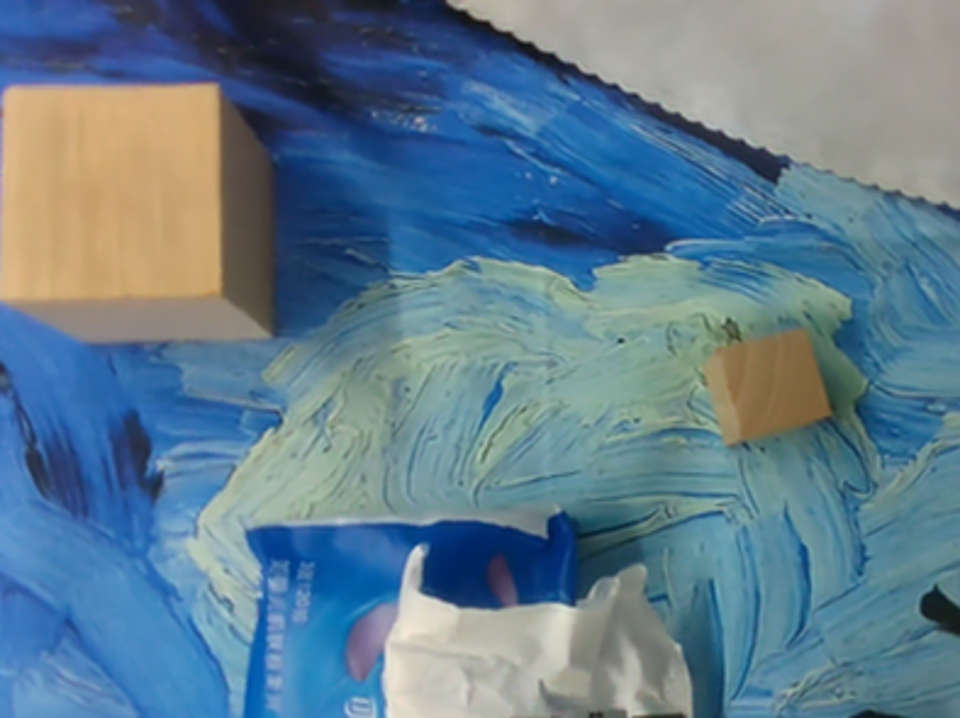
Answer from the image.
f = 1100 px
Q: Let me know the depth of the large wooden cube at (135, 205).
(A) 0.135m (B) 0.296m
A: (B)
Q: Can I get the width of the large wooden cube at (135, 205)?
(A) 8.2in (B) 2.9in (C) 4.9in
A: (B)
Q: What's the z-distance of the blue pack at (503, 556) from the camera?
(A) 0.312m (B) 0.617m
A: (A)
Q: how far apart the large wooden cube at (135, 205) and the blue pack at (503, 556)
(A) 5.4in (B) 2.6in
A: (A)
